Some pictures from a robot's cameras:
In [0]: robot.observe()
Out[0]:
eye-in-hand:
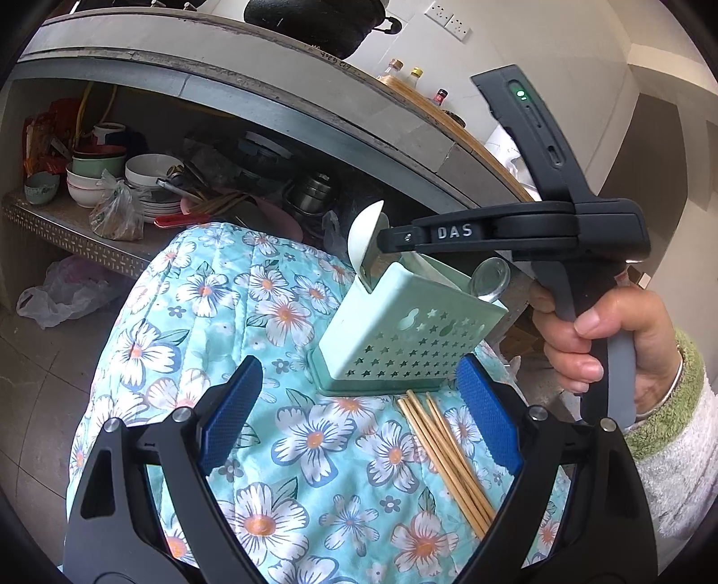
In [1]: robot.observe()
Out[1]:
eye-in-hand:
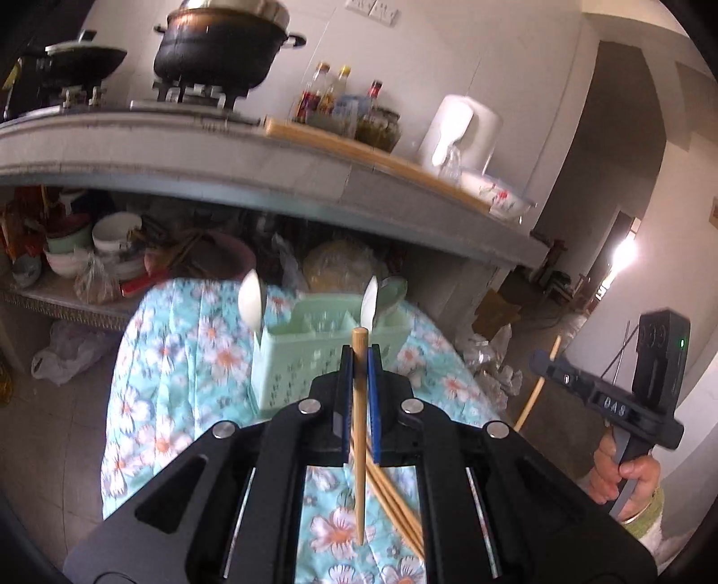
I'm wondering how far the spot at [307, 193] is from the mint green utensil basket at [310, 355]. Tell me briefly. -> Around 219 millimeters, point to point.
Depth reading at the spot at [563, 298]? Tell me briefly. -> It's about 3269 millimeters away.
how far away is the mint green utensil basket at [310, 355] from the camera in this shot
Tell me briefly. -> Maybe 271 millimeters.
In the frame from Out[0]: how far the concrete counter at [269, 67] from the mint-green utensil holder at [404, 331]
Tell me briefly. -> They're about 322 millimeters apart.
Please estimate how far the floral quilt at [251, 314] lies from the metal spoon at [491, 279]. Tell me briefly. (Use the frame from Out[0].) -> My estimate is 270 millimeters.
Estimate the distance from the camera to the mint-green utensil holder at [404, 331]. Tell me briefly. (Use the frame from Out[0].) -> Approximately 232 millimeters.
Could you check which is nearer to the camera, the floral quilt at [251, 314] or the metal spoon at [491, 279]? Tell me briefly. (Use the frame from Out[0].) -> The floral quilt is nearer.
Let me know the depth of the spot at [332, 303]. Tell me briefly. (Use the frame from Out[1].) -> It's 334 millimeters away.
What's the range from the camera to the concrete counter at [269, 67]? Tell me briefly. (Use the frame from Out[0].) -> Its depth is about 229 millimeters.
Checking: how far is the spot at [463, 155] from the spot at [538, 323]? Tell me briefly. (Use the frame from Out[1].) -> It's about 2571 millimeters.
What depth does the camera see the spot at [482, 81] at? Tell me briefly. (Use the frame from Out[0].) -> Approximately 104 millimeters.
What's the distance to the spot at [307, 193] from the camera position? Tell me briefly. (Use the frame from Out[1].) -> Roughly 362 millimeters from the viewpoint.
